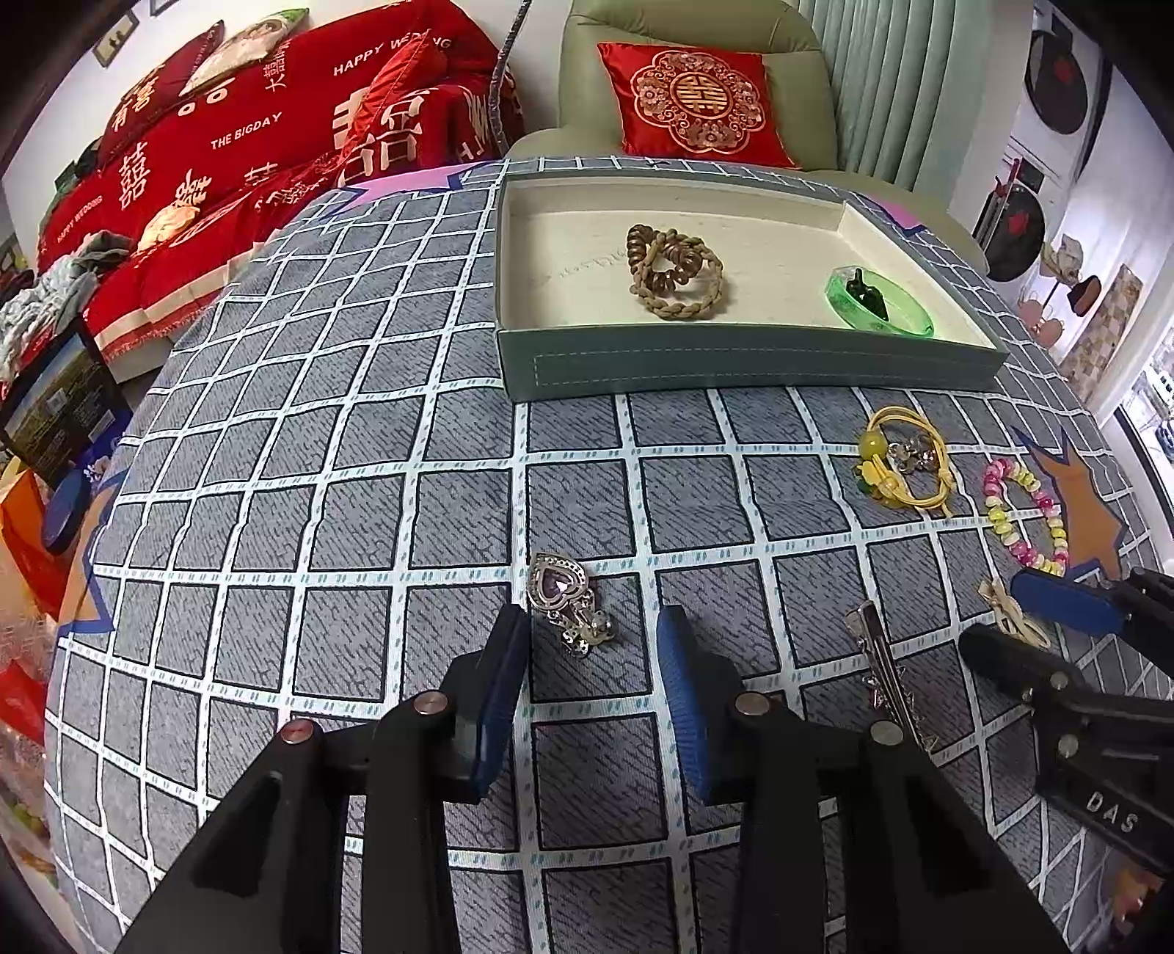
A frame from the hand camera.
In camera-relative terms, what left/right, up/down and forward/back movement carries the heart brooch at <565, 601> to the position of the tray at <734, 362>? In m, please. Count right and up and forward as positive.
[0.06, 0.08, 0.04]

Is the heart brooch too wide to fit between the fingers when they open to 0.03 m? Return a boolean.
false

